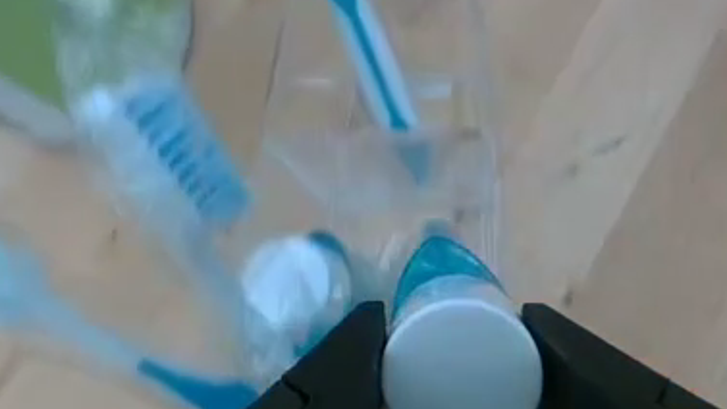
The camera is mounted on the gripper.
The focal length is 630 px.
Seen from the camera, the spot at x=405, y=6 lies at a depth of 26.8 centimeters.
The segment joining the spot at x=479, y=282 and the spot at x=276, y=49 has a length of 20.1 centimeters.
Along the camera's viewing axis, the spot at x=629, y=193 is 23.3 centimeters out.
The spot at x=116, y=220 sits 27.1 centimeters from the camera.
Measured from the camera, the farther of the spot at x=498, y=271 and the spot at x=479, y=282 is the spot at x=498, y=271.
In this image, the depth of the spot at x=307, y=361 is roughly 8.3 centimeters.
